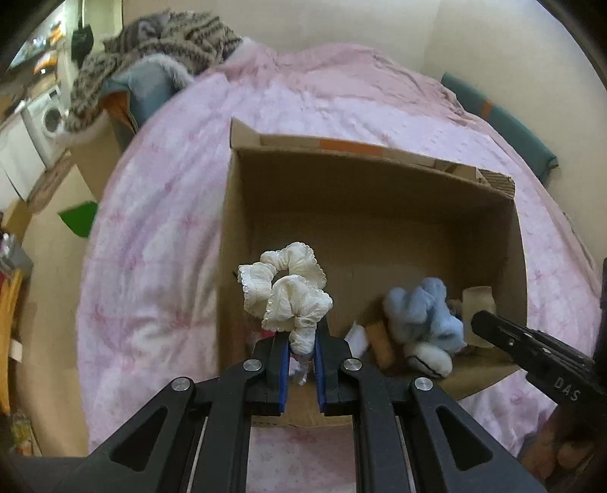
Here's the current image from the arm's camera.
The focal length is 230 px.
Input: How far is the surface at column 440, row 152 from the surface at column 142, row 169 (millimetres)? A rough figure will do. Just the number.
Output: 677
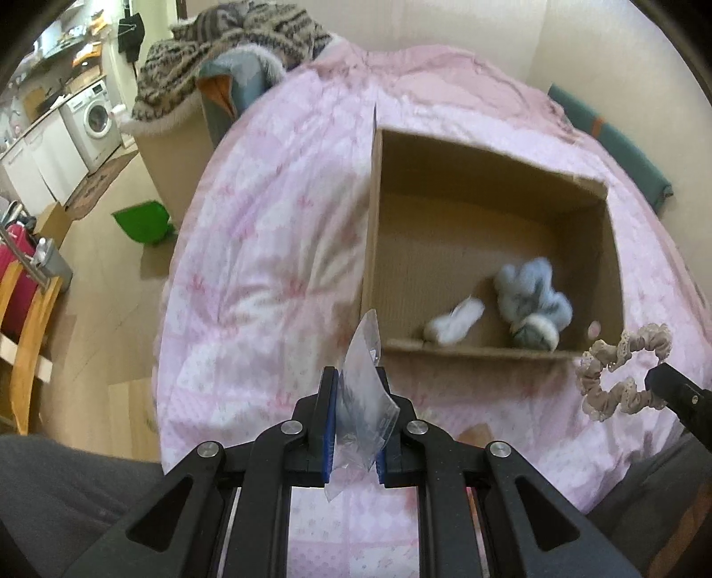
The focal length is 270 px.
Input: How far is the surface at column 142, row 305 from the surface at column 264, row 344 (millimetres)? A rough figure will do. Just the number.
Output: 902
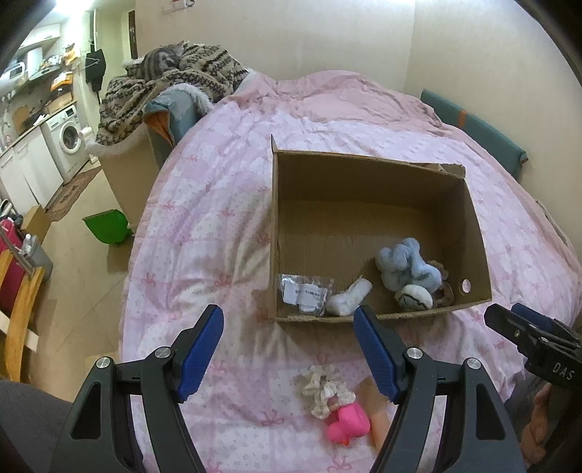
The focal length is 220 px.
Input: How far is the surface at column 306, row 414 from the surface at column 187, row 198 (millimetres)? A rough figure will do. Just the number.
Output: 373
